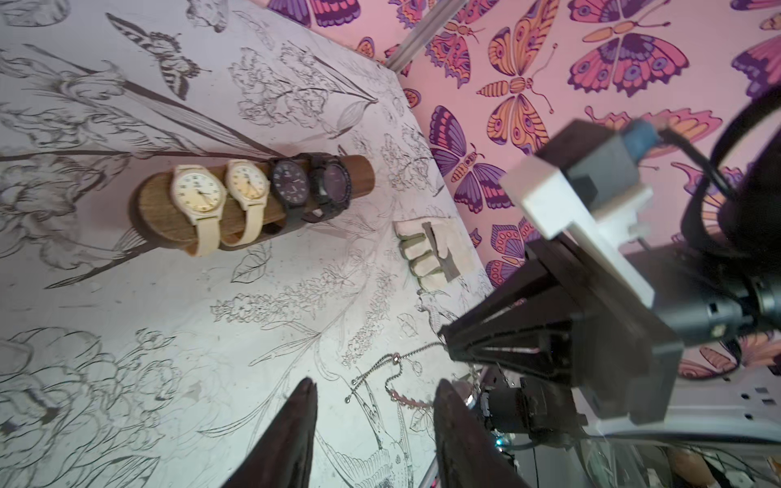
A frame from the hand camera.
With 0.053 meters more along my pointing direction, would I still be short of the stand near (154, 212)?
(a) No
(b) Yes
(b) Yes
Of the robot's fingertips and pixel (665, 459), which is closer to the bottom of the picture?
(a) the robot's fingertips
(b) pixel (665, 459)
(b) pixel (665, 459)
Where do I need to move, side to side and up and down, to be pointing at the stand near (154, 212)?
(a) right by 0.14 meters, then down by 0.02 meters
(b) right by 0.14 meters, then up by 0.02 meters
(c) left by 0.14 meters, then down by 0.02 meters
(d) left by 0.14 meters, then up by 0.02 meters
(d) left by 0.14 meters, then up by 0.02 meters
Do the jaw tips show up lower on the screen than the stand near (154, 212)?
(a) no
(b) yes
(b) yes
